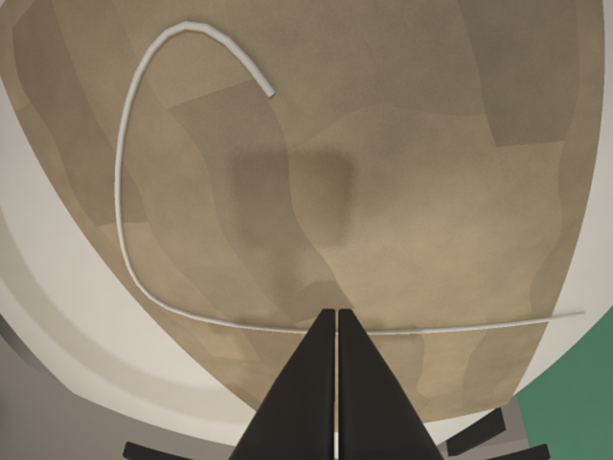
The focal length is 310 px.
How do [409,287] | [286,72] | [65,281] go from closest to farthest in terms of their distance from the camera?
[286,72], [409,287], [65,281]

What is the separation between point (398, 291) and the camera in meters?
0.165

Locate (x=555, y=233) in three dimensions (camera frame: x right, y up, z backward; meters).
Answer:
(0.131, -0.002, -0.129)

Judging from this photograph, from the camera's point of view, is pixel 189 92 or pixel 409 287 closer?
pixel 189 92

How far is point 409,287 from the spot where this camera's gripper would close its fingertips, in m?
0.062

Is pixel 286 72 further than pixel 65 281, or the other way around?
pixel 65 281

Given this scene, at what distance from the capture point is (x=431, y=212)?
13.1 cm

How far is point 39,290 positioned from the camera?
8.69 inches

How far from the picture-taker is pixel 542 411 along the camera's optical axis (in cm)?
46.1

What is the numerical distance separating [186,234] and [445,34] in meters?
0.146

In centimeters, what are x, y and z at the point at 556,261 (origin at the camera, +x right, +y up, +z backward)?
(14.5, -1.9, -14.1)

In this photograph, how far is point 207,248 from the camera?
158mm

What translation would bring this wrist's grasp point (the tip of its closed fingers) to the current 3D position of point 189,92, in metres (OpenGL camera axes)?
(-0.058, 0.088, 0.010)

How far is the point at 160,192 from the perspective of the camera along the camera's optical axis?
0.139 meters

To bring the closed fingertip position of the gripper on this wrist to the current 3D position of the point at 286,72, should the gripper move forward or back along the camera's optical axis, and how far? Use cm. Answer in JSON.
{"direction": "back", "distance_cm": 1.7}

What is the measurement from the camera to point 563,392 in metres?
0.421

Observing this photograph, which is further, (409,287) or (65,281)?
(65,281)

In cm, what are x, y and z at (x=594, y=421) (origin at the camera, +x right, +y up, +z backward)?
(50.8, -35.5, -31.6)

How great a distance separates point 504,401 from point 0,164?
0.513 m

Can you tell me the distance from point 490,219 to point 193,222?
14.3 cm

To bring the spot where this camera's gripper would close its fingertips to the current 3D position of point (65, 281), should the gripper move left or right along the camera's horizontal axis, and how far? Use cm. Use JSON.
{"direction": "left", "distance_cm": 20.8}

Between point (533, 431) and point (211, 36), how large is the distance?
2.731 ft

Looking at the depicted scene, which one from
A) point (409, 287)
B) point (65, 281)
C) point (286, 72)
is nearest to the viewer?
point (286, 72)

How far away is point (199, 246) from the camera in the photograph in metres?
0.158

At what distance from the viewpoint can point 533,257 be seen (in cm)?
14.1

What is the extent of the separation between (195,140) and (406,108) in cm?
8.4

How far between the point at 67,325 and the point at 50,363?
24.2 cm
